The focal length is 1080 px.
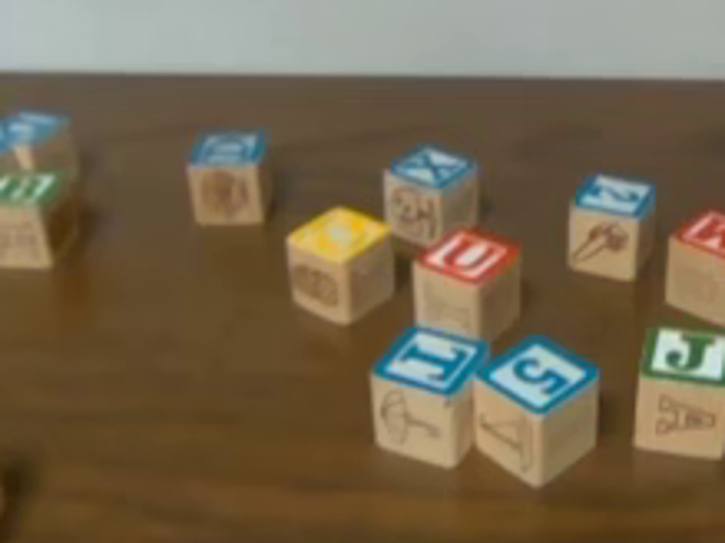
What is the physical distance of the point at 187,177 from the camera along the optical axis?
21.08 inches

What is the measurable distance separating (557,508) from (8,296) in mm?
245

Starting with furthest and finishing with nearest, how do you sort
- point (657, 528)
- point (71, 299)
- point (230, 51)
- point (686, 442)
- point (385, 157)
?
1. point (230, 51)
2. point (385, 157)
3. point (71, 299)
4. point (686, 442)
5. point (657, 528)

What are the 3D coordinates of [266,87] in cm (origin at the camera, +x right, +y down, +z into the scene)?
(-5.1, -10.4, 62.0)

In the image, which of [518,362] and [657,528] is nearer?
[657,528]

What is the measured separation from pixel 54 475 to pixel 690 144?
0.340m

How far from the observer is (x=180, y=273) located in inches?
18.26

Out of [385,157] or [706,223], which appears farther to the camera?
[385,157]

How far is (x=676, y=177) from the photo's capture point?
50.5 cm

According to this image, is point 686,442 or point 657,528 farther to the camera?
point 686,442

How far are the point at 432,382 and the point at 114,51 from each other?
38.2 cm

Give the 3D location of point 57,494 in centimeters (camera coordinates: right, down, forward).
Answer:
(-9.3, 7.0, 36.0)

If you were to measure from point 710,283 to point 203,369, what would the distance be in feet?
0.628

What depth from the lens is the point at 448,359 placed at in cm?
35.1

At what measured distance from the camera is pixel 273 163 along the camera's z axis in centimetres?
54.4

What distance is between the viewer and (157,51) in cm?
64.3

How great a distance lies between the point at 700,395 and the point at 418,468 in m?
0.094

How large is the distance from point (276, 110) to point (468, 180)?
0.560 feet

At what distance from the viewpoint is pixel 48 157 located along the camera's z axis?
51.7cm

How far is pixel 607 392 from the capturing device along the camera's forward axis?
376 mm

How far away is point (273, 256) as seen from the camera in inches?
18.55

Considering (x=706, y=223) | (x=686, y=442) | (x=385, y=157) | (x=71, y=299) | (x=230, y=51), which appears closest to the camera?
(x=686, y=442)

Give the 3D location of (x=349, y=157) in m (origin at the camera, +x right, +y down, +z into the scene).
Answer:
(-0.004, -0.057, 0.542)
